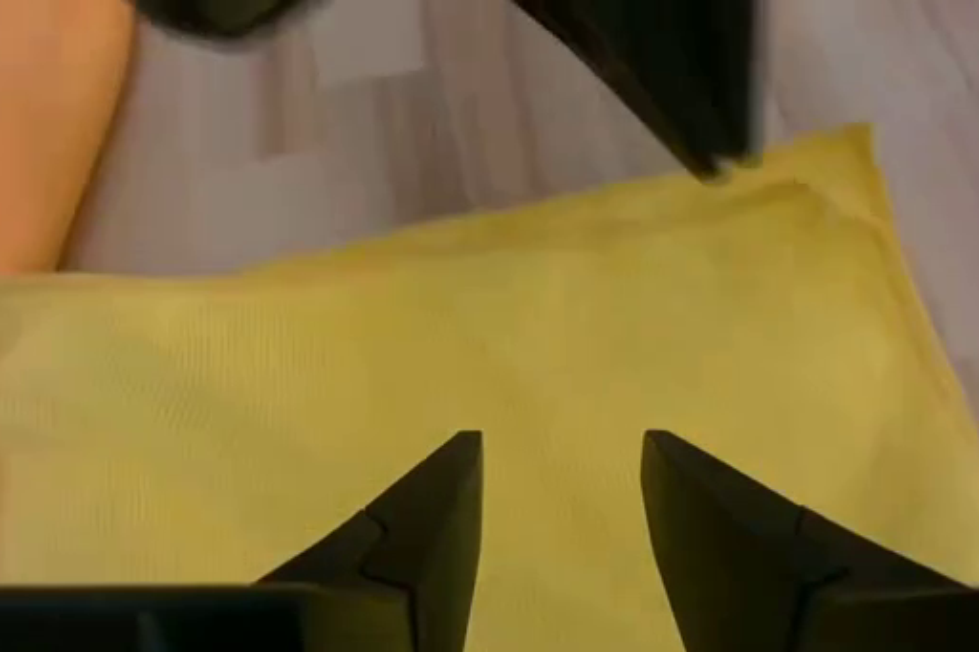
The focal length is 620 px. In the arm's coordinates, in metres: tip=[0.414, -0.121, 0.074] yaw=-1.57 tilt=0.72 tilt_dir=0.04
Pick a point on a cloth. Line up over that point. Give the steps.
Cloth: at (478, 327)
Spot straight below the gripper: (561, 503)
Gap right in the image: about -0.025 m
Gap up in the image: about 0.055 m
Image right, in the arm's axes = (cos(yaw), sin(yaw)) = (cos(-1.57), sin(-1.57)) = (0.001, -1.000)
Image up, in the arm's axes = (-sin(yaw), cos(yaw)) = (1.000, 0.001)
Move = gap right * image right + gap up * image up = -0.025 * (0.001, -1.000) + 0.055 * (1.000, 0.001) = (0.055, 0.025) m
Goal = tip + move = (0.414, -0.121) + (0.055, 0.025) = (0.469, -0.096) m
Distance to move = sqrt(0.055^2 + 0.025^2) = 0.060 m
Already lined up (within 0.02 m)? 0.060 >= 0.02, so no
